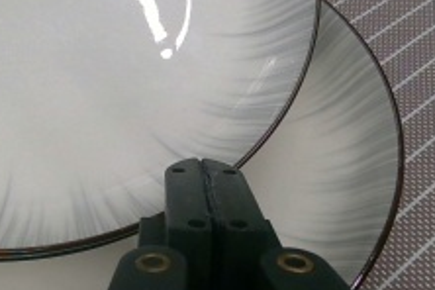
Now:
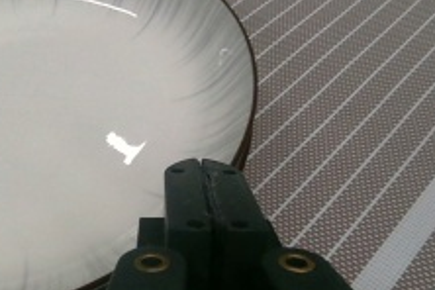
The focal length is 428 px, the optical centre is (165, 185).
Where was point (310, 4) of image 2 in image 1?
out of view
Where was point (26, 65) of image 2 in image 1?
[107, 45]
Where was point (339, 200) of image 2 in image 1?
out of view
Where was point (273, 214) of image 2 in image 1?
[393, 272]
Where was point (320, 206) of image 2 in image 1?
out of view
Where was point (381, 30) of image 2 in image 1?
out of view
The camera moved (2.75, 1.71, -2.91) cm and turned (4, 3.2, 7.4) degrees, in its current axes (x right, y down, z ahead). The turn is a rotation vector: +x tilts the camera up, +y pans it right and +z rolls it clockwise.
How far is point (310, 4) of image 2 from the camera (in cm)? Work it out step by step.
Same point in image 1: out of view, so can't triangulate
Depth by eye ≈ 24.5 cm
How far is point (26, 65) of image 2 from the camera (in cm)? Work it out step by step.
Same point in image 1: (107, 45)
Lens distortion: small
Corrected for the turn = (107, 45) rotated by (-4, -3.2, -7.4) degrees = (68, 86)
Parallax in x = 68 - 26 = 42 px
Pixels from centre = 68 - 165 = -97 px
Depth = (focal length × move right - pixels from centre × move ahead) / parallax = (428 × 2.75 - (-97) × (-2.91)) / 42 = (1177 - 282.27) / 42 = 894.73 / 42 = 21.3 cm
